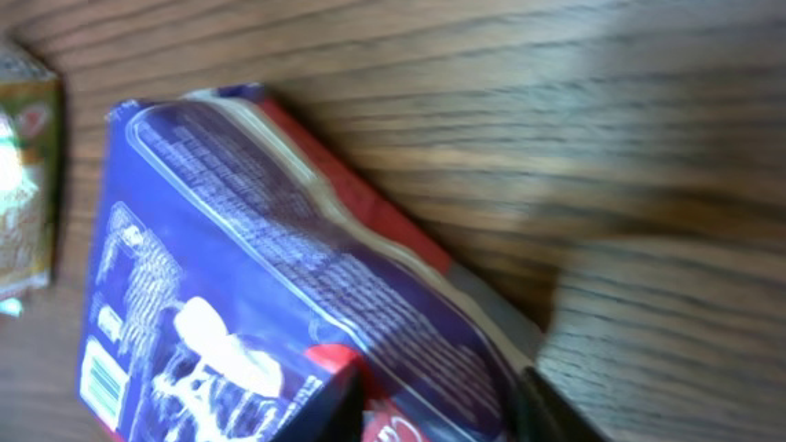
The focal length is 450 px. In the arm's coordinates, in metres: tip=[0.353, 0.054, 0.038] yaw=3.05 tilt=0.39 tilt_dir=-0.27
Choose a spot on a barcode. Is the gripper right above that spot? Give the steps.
Barcode: at (102, 375)
Going straight down, the gripper lands at: (435, 390)
Gap right in the image ≈ -0.102 m
Gap up in the image ≈ -0.021 m, after correcting for the viewing angle (in raw pixels, the point is above the landing spot)
Image right, in the arm's axes = (cos(yaw), sin(yaw)) = (cos(3.05), sin(3.05)) = (-0.996, 0.091)
Image up, in the arm's axes = (-sin(yaw), cos(yaw)) = (-0.091, -0.996)
Move = gap right * image right + gap up * image up = -0.102 * (-0.996, 0.091) + (-0.021) * (-0.091, -0.996) = (0.104, 0.012) m
Target = tip + move = (0.353, 0.054) + (0.104, 0.012) = (0.457, 0.066) m
Length of the move = sqrt(0.104^2 + 0.012^2) = 0.105 m
Lined up (within 0.02 m)? 0.105 >= 0.02, so no
